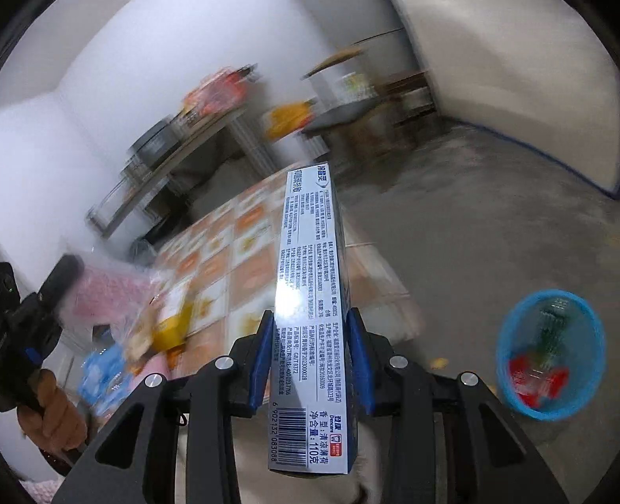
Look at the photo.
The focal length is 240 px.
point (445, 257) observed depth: 742 millimeters.
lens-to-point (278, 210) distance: 453 millimeters.
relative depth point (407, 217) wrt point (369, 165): -466 millimeters.
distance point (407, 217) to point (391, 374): 1001 millimeters.
